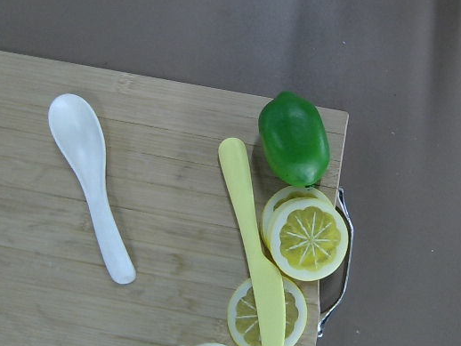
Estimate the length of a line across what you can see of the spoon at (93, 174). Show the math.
True size ≈ 15.1 cm
Endpoints: (62, 95), (135, 277)
Apparent size = √((135 − 62)² + (277 − 95)²) = 196 px
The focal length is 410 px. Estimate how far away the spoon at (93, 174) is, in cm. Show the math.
Depth = focal length × true size ÷ apparent size = 410 × 15.1 ÷ 196 = 31.6 cm
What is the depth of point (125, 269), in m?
0.305
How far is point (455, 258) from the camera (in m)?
0.334
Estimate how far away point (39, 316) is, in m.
0.306
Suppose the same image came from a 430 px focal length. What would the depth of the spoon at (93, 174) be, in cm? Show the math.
Depth = focal length × true size ÷ apparent size = 430 × 15.1 ÷ 196 = 33.1 cm
